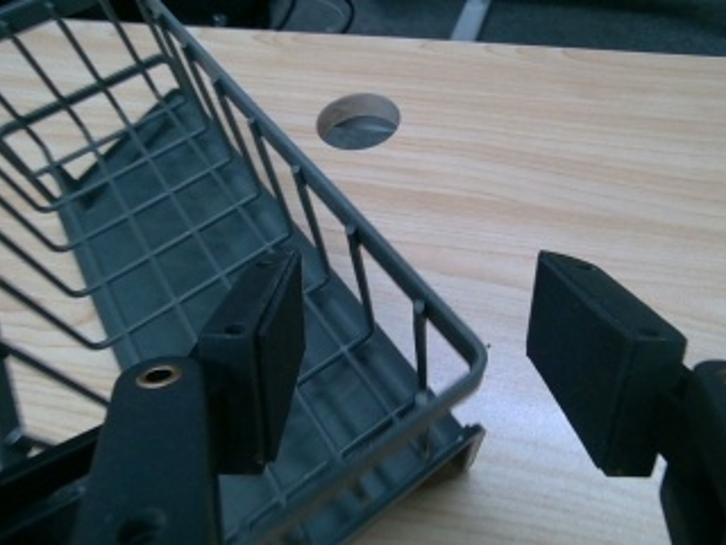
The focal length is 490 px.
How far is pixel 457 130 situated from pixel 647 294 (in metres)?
0.132

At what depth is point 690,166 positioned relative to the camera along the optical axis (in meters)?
0.239

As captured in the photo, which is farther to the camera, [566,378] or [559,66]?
[559,66]

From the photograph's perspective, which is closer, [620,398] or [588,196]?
[620,398]

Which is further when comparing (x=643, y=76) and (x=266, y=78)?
(x=266, y=78)

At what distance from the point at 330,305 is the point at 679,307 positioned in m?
0.145

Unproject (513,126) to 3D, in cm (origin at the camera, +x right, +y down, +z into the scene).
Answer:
(8.4, -8.1, 27.1)

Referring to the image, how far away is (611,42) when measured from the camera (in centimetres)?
130.3

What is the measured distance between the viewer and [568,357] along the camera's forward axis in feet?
0.297

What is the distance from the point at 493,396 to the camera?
19.2 cm

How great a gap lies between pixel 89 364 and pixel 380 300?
0.134 meters

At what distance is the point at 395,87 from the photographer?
0.990 feet

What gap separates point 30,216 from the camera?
28.3 cm

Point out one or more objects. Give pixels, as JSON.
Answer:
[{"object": "basket", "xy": [180, 282]}]

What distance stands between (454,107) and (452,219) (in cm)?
8.3

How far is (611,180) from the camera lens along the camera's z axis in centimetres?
24.1

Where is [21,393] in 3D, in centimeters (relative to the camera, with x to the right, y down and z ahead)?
(-15.1, 5.4, 22.1)

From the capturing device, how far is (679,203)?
229 millimetres
